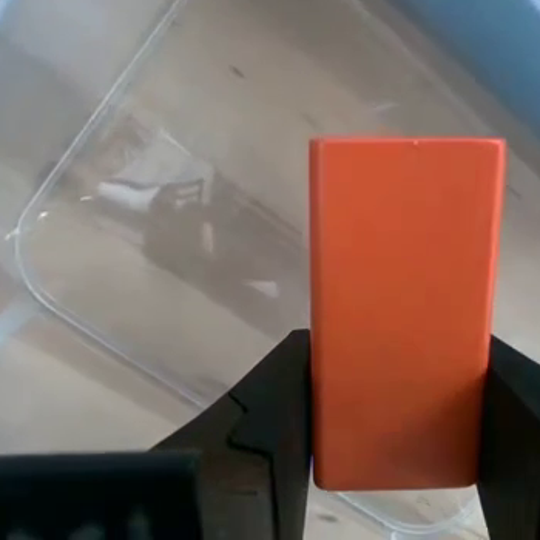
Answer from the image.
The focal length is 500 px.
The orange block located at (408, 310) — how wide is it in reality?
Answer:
About 2.9 cm.
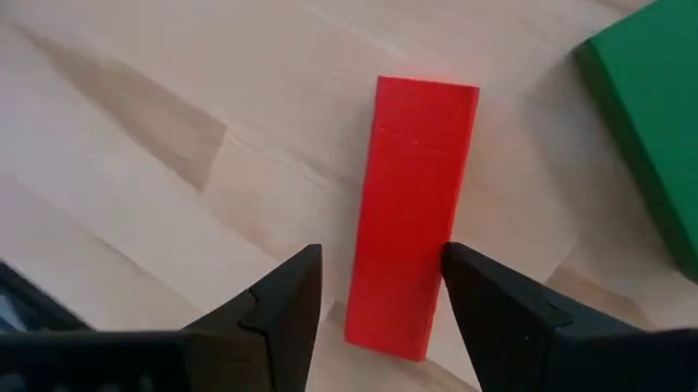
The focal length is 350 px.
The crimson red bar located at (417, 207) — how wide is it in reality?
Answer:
About 2.8 cm.
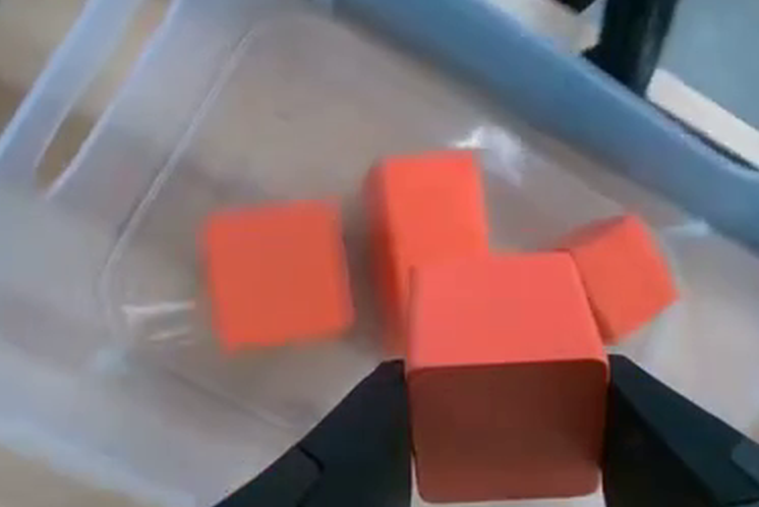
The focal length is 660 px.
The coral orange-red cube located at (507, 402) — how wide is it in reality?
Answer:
About 2.9 cm.
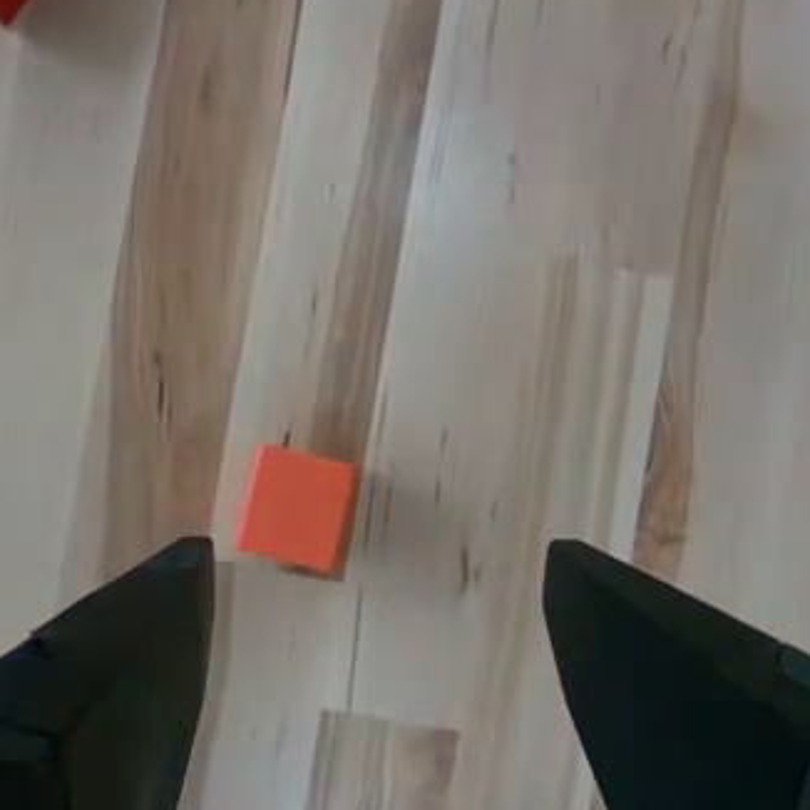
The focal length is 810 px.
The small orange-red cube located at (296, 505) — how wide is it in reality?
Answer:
About 3.1 cm.
